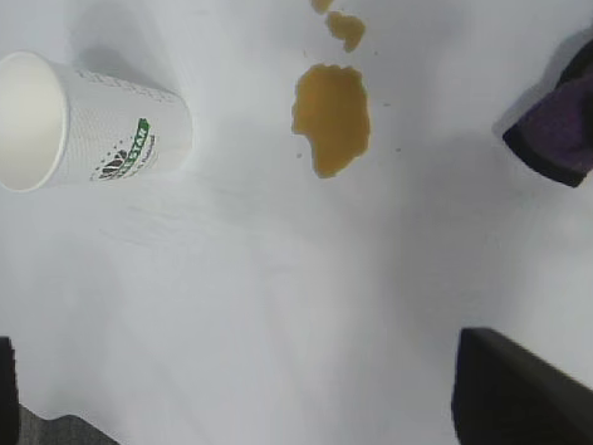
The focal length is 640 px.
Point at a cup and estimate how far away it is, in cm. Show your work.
Position in the image: (82, 122)
Endpoints: (70, 184), (99, 73)
Span in pixels = √((99 − 70)² + (184 − 73)²) = 115 px
Physical span ≈ 6.5 cm
Distance from the camera = focal length × physical span / span in pixels = 640 × 6.5 / 115 = 36.2 cm
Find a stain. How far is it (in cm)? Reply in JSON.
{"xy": [331, 116], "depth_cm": 36.4}
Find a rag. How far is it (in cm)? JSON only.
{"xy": [572, 122], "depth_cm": 25.9}
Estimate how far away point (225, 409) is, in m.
0.413
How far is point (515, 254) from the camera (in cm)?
30.1
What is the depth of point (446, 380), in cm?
32.2
